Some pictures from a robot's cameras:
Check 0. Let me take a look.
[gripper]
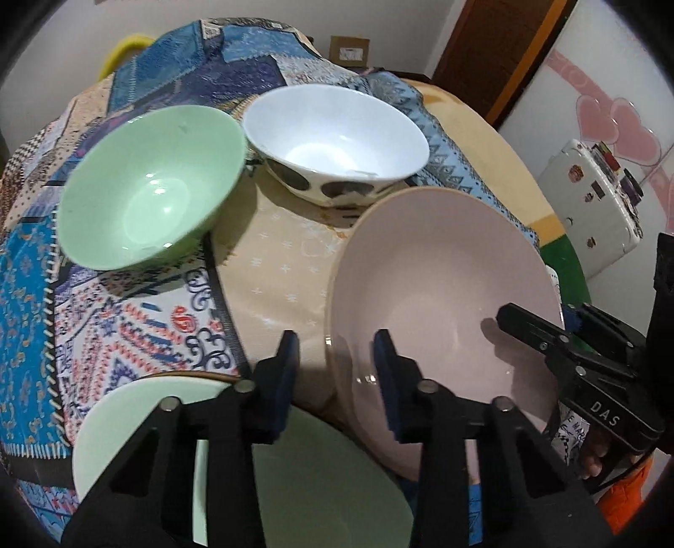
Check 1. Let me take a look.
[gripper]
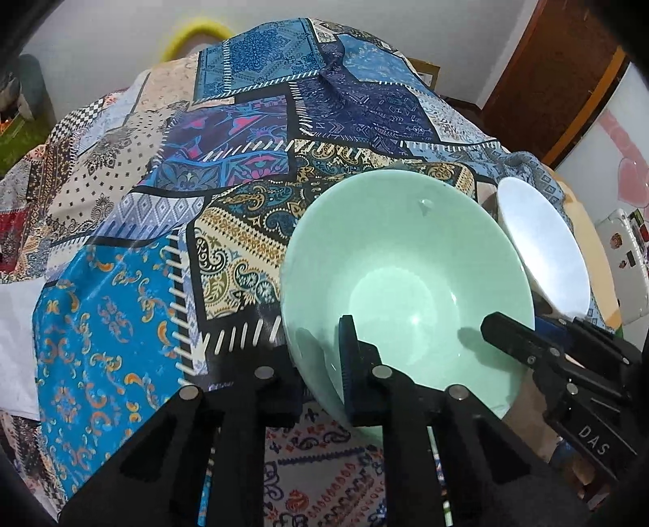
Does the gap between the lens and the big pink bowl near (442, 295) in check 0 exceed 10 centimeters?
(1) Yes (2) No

1

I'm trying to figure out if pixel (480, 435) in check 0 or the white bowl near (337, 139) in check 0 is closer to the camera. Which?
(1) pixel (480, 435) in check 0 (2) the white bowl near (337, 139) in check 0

1

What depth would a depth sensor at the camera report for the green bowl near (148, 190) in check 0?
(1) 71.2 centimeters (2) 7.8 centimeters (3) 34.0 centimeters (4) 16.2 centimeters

4

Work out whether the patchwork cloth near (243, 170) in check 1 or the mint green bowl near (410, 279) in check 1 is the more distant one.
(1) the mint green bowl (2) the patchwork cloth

2

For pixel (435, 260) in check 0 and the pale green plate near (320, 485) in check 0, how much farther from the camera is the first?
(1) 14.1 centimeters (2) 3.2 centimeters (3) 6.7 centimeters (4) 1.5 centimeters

3

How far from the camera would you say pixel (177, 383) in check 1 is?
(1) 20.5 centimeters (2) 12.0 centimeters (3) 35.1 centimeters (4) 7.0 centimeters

2

